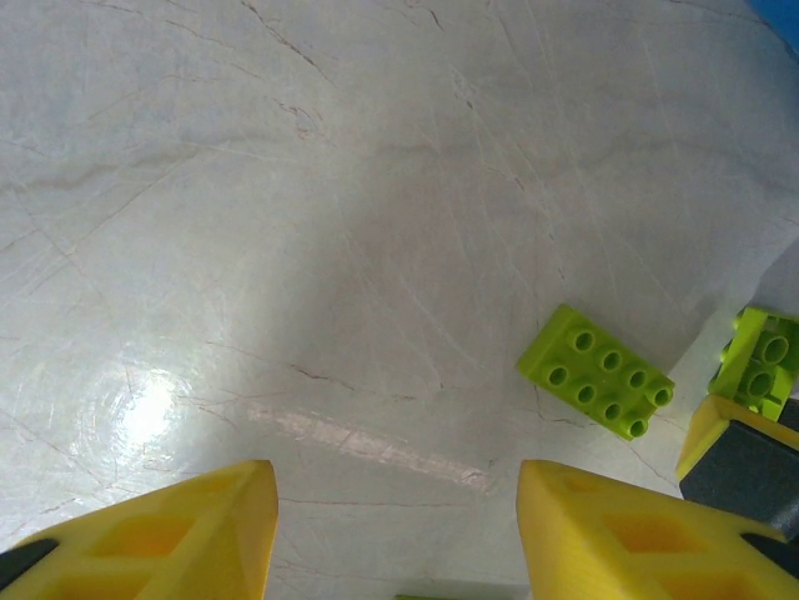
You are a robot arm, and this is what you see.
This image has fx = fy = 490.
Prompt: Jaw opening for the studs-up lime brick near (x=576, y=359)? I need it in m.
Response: 0.03 m

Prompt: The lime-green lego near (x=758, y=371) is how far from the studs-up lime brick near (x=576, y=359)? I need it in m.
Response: 0.09 m

